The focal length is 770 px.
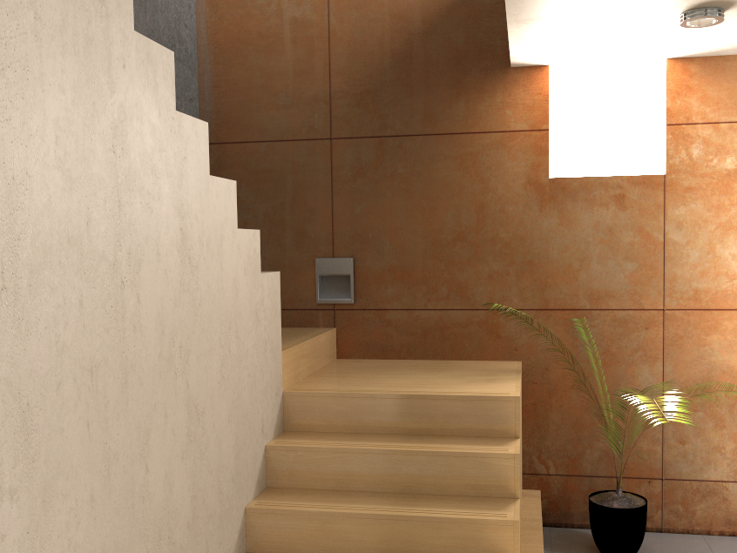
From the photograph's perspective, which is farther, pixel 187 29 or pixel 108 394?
pixel 187 29

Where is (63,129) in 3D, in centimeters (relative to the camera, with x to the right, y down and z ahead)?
(-72, -35, 186)

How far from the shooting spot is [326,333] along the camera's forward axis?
422 centimetres

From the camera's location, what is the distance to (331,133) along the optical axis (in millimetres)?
4398

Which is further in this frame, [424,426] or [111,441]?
[424,426]

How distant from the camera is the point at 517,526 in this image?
2784mm

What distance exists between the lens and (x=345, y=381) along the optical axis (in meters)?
3.71

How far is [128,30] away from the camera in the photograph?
216 cm

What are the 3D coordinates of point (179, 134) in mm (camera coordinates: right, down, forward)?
(-599, -449, 2467)

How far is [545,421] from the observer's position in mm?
4222

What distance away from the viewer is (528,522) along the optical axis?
3.74m

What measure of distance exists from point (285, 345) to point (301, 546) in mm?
1030

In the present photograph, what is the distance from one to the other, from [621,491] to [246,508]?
1.95 meters

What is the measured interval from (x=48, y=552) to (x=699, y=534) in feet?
11.5

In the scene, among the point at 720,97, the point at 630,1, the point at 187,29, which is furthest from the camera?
the point at 187,29

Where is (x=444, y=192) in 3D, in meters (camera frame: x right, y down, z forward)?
(0.42, -0.46, 4.28)

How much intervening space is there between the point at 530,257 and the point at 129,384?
8.55 feet

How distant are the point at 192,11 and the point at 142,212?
264cm

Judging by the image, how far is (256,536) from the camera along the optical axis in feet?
9.81

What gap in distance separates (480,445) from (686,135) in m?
2.05

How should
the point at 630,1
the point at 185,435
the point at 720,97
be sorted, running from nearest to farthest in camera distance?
the point at 185,435
the point at 630,1
the point at 720,97

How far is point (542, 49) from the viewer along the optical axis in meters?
3.81

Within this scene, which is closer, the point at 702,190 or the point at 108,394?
the point at 108,394
